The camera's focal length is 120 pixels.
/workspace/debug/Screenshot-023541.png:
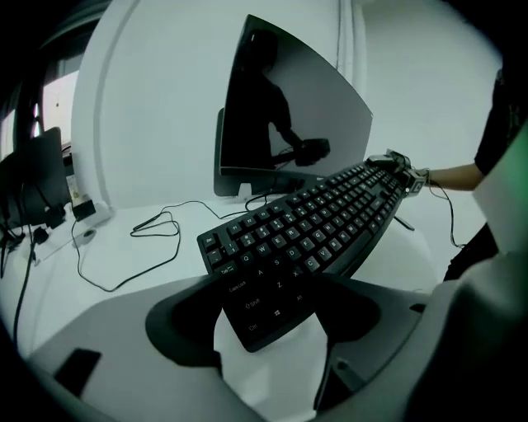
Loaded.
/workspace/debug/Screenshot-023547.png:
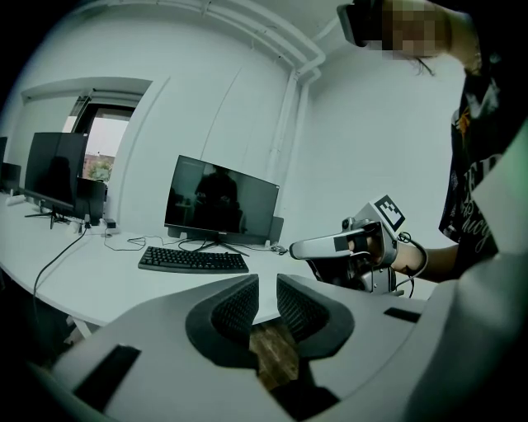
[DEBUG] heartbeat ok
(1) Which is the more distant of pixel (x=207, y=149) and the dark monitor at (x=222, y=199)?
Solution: pixel (x=207, y=149)
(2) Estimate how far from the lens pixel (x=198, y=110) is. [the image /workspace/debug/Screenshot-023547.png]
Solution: roughly 68.6cm
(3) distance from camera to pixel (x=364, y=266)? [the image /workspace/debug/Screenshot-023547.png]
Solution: roughly 15.7cm
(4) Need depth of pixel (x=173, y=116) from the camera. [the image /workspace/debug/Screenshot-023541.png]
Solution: roughly 22.5cm
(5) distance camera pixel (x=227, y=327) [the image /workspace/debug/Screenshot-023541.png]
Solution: roughly 9.3cm
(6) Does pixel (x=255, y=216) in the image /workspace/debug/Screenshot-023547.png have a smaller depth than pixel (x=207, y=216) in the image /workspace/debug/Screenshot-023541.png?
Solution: no
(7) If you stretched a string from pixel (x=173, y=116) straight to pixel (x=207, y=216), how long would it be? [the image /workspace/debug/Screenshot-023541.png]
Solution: roughly 28.0cm
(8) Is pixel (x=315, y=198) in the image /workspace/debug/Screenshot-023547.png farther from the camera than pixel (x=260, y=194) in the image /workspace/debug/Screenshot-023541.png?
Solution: yes
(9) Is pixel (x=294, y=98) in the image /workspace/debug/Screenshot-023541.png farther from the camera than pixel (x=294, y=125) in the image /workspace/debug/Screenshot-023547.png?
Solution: no
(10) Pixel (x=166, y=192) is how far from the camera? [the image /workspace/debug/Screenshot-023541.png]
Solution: roughly 30.5cm
